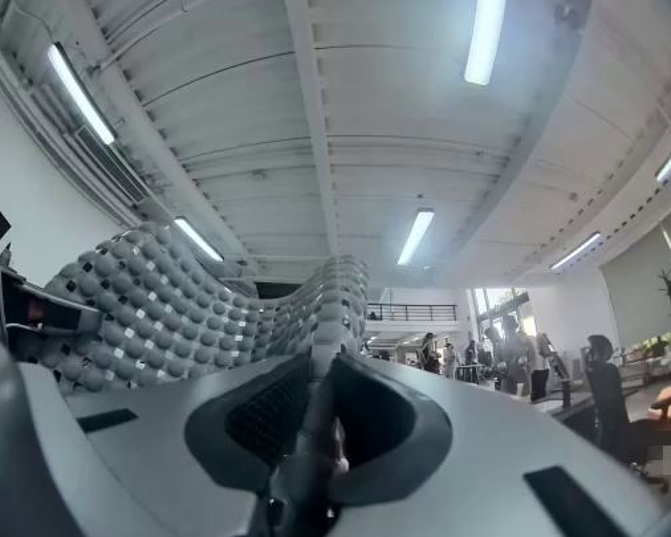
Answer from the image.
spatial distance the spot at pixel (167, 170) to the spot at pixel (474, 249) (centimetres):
443.6
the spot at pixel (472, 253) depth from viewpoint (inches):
122.4
